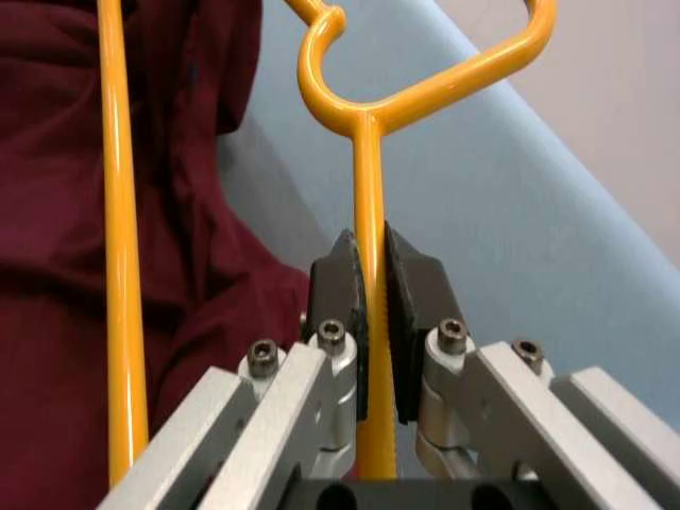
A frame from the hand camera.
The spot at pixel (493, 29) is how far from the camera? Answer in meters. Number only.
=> 0.671
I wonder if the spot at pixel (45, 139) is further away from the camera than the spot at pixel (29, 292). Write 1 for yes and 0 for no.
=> 1
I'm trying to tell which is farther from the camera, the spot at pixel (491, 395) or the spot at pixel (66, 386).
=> spot at pixel (66, 386)
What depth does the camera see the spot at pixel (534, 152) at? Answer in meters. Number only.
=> 0.536
